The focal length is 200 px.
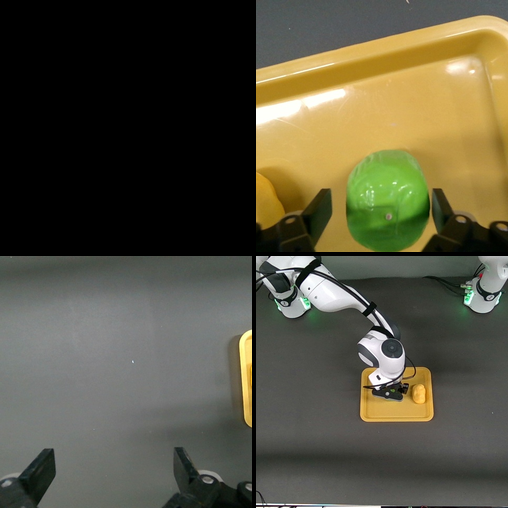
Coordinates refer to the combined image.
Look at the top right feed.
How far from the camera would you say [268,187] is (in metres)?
0.170

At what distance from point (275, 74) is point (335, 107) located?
61mm

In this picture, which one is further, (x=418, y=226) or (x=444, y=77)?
(x=444, y=77)

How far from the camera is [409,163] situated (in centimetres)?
14.5

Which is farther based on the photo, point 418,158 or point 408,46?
point 418,158

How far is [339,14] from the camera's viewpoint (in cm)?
20.3

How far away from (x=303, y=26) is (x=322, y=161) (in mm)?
136

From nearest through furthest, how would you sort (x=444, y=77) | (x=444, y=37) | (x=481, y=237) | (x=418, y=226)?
(x=481, y=237)
(x=418, y=226)
(x=444, y=37)
(x=444, y=77)

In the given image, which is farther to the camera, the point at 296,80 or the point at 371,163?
the point at 296,80

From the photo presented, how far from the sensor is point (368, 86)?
0.204 m

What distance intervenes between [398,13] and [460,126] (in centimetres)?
12.8

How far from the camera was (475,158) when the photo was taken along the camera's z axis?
19.9 centimetres

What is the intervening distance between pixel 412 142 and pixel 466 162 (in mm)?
58

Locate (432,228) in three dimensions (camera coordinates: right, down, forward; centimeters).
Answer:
(5.1, 10.5, 20.5)

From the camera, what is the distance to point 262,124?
0.210 meters

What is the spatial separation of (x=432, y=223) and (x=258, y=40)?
256 mm

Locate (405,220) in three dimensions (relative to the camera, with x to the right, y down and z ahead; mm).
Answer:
(15, 61, 130)

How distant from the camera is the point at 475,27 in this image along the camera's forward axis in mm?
175

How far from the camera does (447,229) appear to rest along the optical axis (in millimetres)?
98

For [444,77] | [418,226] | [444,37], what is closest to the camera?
[418,226]

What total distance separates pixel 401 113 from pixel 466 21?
0.101 metres

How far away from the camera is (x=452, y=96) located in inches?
7.84

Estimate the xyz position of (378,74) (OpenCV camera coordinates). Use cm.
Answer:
(-0.3, -5.1, 20.2)
